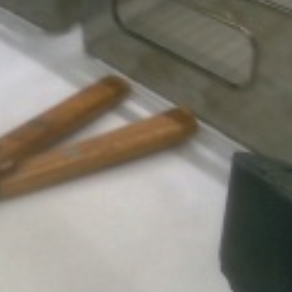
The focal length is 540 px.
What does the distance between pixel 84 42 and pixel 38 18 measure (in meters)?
0.043

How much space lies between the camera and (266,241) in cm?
9.5

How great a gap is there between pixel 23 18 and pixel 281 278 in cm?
29.5

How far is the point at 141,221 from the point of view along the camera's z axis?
23.6 centimetres

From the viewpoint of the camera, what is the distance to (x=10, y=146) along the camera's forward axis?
0.238 meters

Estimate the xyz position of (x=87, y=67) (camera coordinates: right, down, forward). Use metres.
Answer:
(-0.035, -0.046, 0.315)

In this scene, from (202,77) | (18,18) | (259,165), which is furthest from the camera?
(18,18)

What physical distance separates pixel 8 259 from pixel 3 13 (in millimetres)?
200

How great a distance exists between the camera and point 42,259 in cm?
21.8

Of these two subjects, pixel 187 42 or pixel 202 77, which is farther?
pixel 187 42

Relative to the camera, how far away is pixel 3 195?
0.235 m

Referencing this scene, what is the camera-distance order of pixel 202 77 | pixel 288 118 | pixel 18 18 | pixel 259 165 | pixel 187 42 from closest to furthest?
1. pixel 259 165
2. pixel 288 118
3. pixel 202 77
4. pixel 187 42
5. pixel 18 18

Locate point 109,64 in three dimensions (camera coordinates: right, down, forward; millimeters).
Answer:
(-22, -46, 310)

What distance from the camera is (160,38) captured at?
0.314 meters

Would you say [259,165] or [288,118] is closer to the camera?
[259,165]

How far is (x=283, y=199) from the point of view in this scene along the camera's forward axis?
0.294 ft

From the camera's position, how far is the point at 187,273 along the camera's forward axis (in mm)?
219

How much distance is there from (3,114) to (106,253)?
0.347ft

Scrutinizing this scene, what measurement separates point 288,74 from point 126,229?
0.292 ft

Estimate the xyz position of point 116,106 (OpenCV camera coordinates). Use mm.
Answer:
(-17, -21, 289)

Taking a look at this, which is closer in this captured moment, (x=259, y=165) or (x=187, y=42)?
(x=259, y=165)

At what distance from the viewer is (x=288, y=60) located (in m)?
0.222
